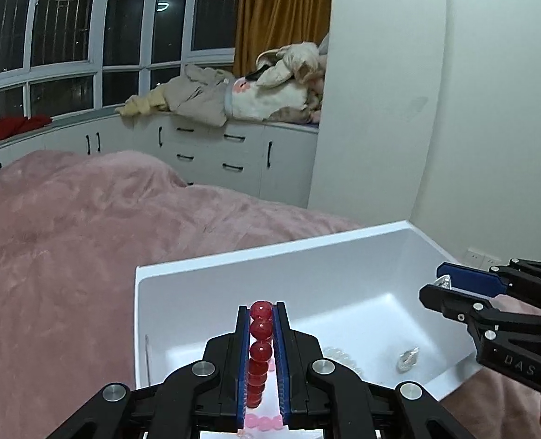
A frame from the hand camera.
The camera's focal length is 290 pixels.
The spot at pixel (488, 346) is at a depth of 10 cm.
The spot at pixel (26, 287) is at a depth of 25 cm.
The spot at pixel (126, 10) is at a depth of 183 cm.
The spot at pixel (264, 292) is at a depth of 26 cm.
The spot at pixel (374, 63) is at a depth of 76 cm.
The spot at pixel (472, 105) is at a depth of 74 cm.
